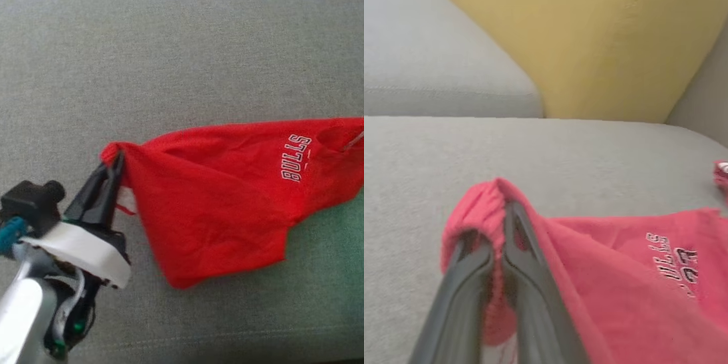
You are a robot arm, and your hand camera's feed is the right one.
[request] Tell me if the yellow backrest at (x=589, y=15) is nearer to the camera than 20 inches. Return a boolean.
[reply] false
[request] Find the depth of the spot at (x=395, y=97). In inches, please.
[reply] 19.9
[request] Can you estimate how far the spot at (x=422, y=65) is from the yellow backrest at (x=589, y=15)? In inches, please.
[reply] 13.0
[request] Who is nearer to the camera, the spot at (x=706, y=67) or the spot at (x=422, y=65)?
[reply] spot at (x=422, y=65)
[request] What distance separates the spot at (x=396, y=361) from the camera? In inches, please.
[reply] 6.8
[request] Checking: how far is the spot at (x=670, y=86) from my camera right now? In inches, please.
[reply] 30.1
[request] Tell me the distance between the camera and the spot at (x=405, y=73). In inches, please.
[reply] 20.7
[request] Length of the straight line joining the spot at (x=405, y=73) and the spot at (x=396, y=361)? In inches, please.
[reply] 19.0
